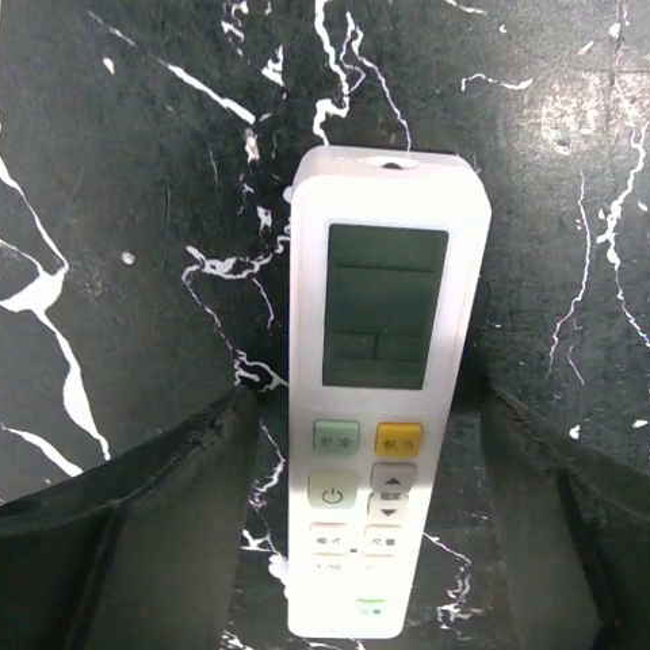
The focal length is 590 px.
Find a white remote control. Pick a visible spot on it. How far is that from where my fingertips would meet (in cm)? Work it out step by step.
Where the fingertips would meet: pixel (367, 400), depth ≈ 14.9 cm
White remote control: pixel (389, 206), depth ≈ 10.1 cm
Forward = object depth − fingertip depth = 10.1 − 14.9 = -4.8 cm
Right of the fingertips ≈ 0.5 cm
Down from the fingertips ≈ -3.9 cm
Distance = √(forward² + right² + down²) = √((-4.8)² + 0.5² + (-3.9)²) = 6.2 cm
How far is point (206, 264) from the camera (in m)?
0.128
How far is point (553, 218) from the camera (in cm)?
12.4
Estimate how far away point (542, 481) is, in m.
0.090
